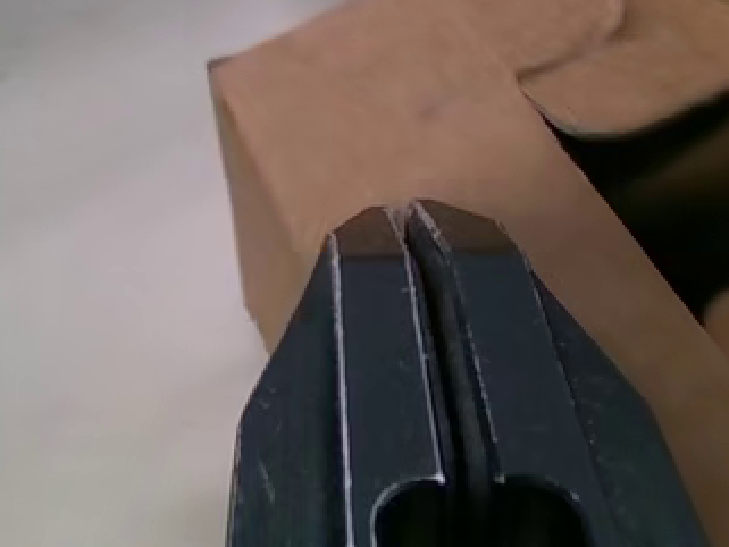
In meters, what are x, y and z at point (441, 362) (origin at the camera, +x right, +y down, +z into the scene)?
(0.006, 0.007, 0.072)

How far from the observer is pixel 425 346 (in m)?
0.071

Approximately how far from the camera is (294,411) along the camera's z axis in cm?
6.6

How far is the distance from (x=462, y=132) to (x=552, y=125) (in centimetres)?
1.2

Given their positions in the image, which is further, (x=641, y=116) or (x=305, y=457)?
(x=641, y=116)

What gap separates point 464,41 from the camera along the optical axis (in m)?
0.119

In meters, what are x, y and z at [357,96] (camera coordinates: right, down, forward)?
(-0.001, -0.023, 0.117)

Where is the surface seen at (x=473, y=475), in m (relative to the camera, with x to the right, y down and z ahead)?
(0.008, 0.014, 0.063)

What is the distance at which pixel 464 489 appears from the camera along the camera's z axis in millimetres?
64

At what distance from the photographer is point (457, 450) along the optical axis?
66 mm

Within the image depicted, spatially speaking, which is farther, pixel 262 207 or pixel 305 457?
pixel 262 207

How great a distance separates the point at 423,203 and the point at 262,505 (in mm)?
46

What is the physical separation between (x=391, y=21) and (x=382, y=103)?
0.53 inches

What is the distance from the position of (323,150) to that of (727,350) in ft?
0.174

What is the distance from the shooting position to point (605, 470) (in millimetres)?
63

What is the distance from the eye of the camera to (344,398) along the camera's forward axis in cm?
6.5

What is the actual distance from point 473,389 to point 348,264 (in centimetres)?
1.7

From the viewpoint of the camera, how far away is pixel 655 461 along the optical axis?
65mm

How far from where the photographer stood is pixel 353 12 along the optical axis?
0.403 ft

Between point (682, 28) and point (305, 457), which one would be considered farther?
point (682, 28)
